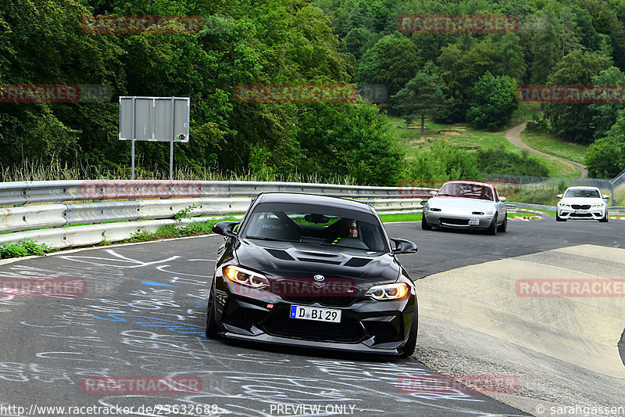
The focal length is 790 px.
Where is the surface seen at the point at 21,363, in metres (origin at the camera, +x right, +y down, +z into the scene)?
(-1.90, 1.01, 5.13)

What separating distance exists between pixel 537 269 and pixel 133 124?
12481 millimetres

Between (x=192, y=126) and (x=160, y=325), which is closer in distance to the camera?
(x=160, y=325)

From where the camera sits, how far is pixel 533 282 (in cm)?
1227

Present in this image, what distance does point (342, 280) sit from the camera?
6.16m

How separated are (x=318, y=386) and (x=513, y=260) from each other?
10235 mm

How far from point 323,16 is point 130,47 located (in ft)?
119

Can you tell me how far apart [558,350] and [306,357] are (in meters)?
3.53

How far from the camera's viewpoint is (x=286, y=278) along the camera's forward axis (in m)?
6.10

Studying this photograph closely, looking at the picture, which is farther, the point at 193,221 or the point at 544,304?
the point at 193,221

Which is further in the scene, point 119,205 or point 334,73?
point 334,73

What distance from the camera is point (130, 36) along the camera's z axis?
31422mm

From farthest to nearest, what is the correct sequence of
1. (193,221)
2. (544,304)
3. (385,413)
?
1. (193,221)
2. (544,304)
3. (385,413)

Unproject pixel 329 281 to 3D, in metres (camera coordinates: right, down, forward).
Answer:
(0.13, 0.57, 6.13)

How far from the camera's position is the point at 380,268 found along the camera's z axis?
6504 millimetres

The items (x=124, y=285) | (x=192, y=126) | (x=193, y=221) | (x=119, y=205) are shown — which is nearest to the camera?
(x=124, y=285)

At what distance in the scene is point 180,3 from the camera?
1353 inches

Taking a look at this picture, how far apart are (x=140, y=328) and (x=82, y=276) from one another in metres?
2.95

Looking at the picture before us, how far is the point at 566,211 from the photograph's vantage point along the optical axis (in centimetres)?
3120

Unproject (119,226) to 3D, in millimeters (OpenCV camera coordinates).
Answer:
(-3276, 304, 13305)

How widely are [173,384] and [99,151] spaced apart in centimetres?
2669

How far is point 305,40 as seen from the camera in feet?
189

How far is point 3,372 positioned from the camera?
4.86m
